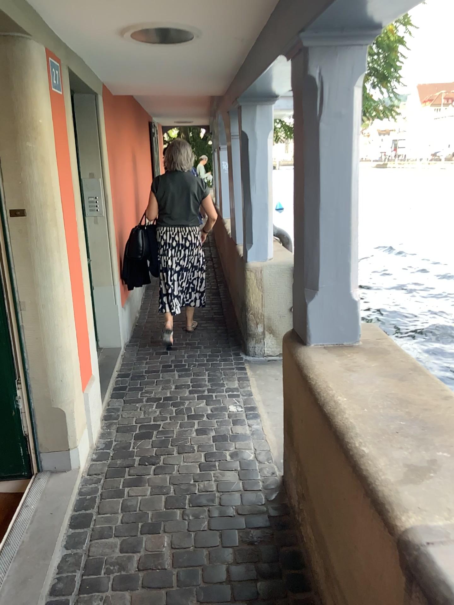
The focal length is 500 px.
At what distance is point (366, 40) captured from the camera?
169cm

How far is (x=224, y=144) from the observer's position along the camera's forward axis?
4512 mm

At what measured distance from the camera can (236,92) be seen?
3525 millimetres

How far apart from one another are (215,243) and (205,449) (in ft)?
6.98

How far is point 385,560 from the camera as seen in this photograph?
104cm

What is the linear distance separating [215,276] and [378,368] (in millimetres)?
2827

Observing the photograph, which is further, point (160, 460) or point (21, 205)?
point (160, 460)

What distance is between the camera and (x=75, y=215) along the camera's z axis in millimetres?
2412

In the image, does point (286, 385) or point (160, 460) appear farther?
point (160, 460)

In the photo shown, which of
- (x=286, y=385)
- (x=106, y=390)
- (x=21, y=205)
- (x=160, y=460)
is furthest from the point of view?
(x=106, y=390)

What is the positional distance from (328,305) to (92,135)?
7.72 feet

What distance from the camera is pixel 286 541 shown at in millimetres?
1971

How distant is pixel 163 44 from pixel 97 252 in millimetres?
1700

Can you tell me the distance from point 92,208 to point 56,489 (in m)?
2.05

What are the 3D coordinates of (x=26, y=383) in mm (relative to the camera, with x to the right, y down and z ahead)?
(-927, 403, 2305)

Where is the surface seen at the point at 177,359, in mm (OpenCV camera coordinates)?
(-379, 494, 3875)

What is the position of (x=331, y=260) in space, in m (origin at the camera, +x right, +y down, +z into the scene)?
(0.41, -0.14, 1.93)

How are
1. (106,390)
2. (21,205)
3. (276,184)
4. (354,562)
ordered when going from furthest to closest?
(276,184), (106,390), (21,205), (354,562)

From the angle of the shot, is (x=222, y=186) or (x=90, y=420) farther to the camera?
(x=222, y=186)

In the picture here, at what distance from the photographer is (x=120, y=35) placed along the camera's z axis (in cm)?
228

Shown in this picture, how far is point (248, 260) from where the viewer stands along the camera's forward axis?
12.9 feet

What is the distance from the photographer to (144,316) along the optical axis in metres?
4.59

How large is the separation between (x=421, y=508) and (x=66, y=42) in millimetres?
2456
